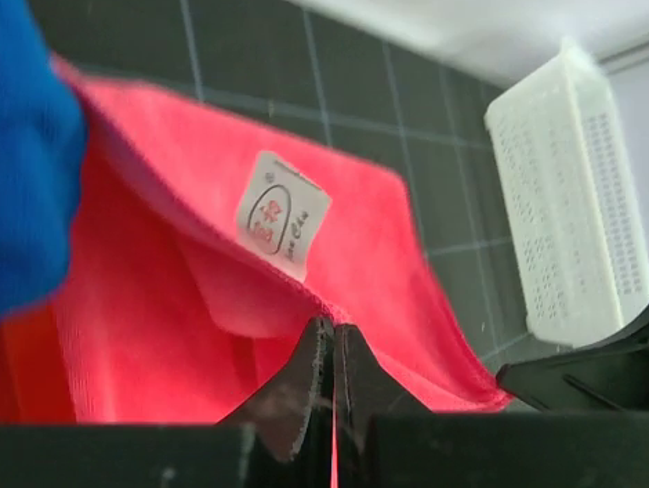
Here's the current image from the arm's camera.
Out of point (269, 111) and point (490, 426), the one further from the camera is point (269, 111).
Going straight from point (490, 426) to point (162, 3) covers 316 mm.
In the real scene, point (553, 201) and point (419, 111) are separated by 180 mm, point to point.
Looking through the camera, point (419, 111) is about 505 mm away.
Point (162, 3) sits 299 mm from the camera.
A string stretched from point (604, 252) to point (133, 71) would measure 450 mm.
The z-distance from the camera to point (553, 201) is 561 mm.
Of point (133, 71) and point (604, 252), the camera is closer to point (133, 71).
